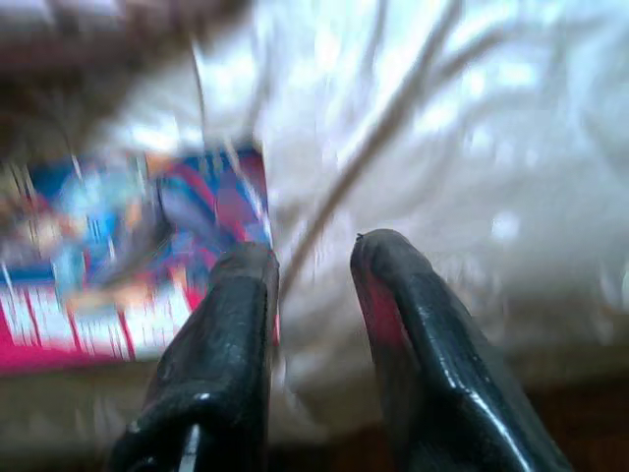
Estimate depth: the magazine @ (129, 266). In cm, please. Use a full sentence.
The estimated depth of the magazine @ (129, 266) from the camera is 25.8 cm.

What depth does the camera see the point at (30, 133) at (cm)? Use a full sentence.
The z-distance from the camera to the point at (30, 133) is 29.5 cm.

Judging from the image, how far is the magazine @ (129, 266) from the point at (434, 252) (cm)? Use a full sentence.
The Euclidean distance from the magazine @ (129, 266) to the point at (434, 252) measures 21.0 cm.

